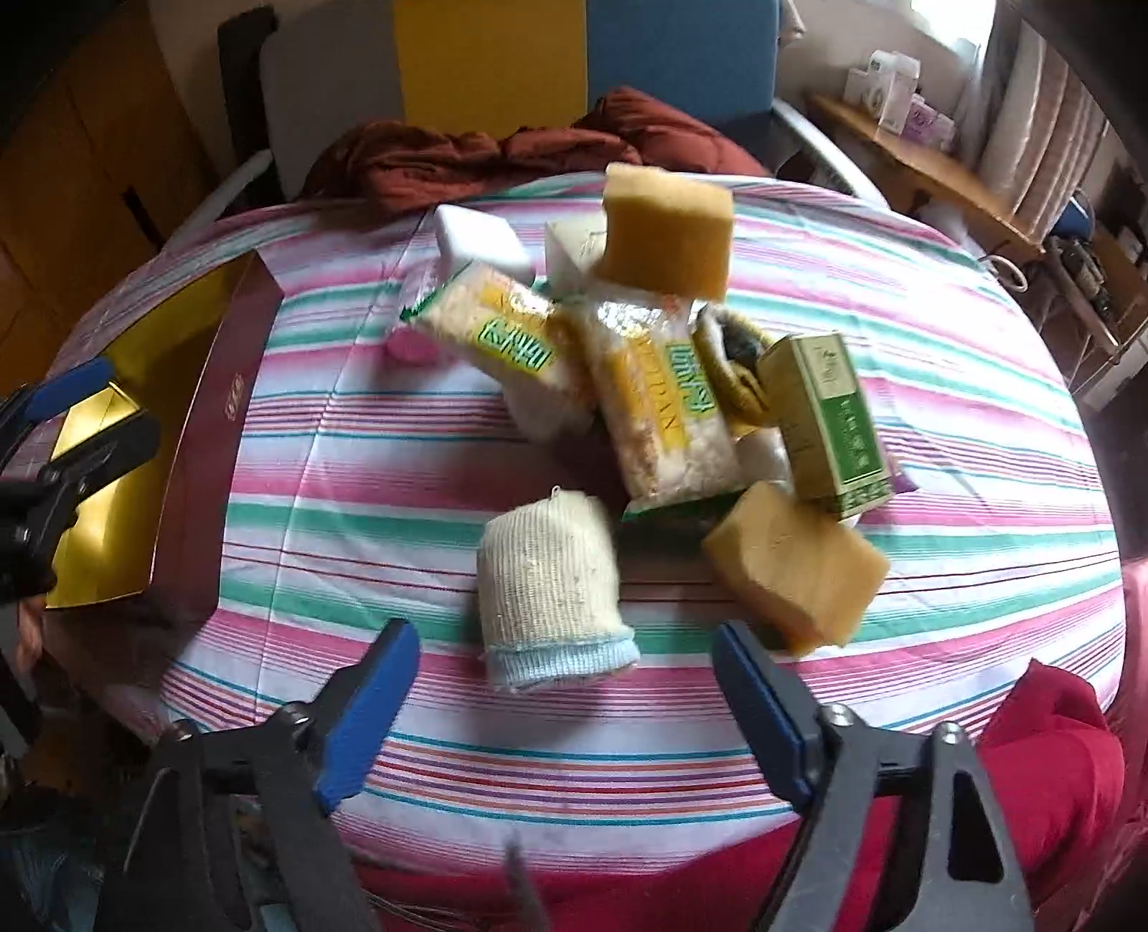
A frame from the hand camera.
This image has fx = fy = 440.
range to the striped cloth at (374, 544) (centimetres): 20.4
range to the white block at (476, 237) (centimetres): 24.5
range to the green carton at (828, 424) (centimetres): 13.9
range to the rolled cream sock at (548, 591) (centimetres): 15.1
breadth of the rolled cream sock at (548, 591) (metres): 0.055
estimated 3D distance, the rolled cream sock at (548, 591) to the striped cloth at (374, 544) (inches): 4.1
